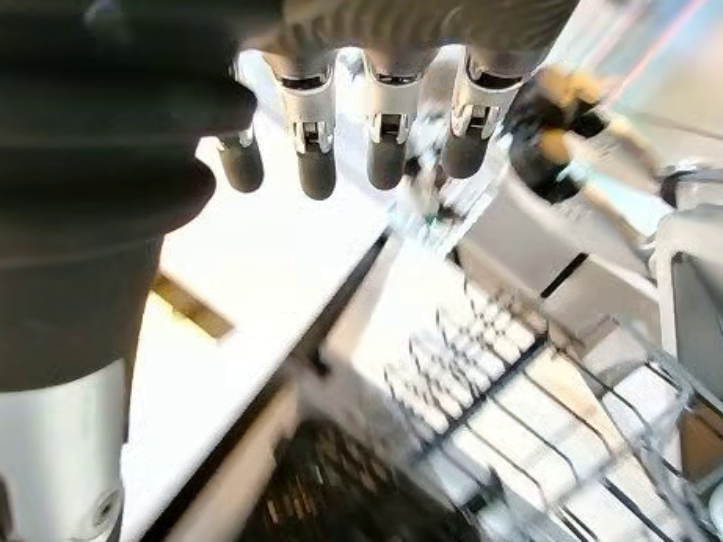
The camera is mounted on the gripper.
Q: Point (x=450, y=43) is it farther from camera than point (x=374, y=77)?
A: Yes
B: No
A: B
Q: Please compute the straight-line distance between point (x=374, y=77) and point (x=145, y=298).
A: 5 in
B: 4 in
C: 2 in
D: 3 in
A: B
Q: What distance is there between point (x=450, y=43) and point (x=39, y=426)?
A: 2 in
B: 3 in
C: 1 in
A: B
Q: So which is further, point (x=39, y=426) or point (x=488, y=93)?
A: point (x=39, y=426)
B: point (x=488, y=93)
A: B
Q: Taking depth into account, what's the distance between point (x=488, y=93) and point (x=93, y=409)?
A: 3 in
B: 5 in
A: B
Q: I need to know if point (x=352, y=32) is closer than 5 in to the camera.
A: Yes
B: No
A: A
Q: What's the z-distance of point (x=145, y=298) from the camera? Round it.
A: 3 in
